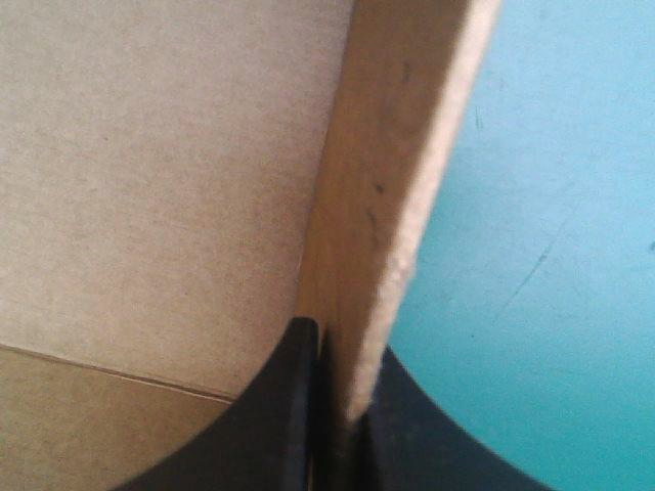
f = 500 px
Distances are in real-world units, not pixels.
<question>Pixel (108, 201) is how far from pixel (635, 340)?</question>
<answer>0.199 m.</answer>
<question>What's the range from the camera to pixel (375, 184)?</question>
<answer>0.094 m.</answer>
<question>Estimate how far from the lens pixel (587, 302) is.</question>
<answer>0.184 m.</answer>
